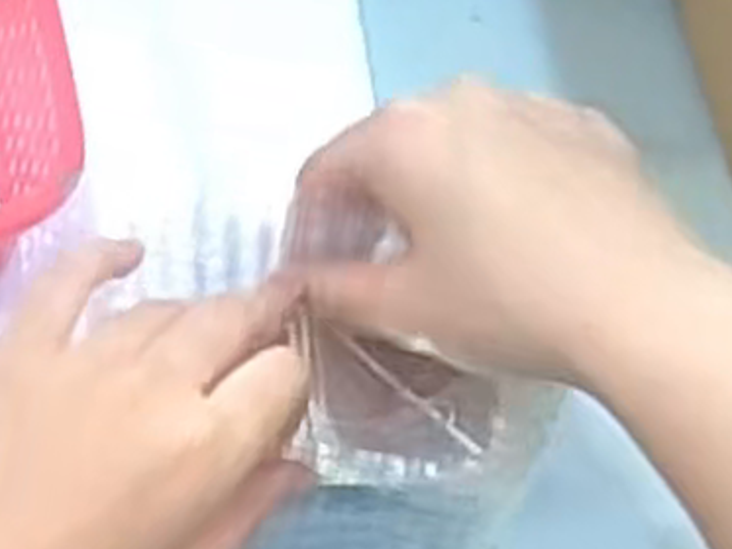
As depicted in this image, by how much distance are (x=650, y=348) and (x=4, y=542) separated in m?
0.15

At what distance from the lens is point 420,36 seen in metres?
0.69

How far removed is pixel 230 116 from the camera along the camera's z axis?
2.159ft

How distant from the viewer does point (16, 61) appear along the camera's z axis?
60.5 cm

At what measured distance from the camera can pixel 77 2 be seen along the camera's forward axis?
68.0 cm

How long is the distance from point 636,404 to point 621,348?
1.3 centimetres

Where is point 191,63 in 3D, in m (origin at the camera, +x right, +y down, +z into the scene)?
(-0.077, -0.093, 0.672)

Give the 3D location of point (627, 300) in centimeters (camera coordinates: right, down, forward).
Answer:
(5.9, 0.6, 36.4)

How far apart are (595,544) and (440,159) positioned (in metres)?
0.22

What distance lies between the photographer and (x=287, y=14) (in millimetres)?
692

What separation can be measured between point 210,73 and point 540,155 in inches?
12.16

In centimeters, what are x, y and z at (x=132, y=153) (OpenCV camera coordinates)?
(-9.8, -5.1, 64.4)

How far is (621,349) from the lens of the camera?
1.190ft

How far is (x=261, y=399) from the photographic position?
38.1 cm

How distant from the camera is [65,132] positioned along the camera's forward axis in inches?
21.41

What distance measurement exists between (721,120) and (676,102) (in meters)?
0.02

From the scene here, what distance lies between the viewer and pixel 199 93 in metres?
0.66
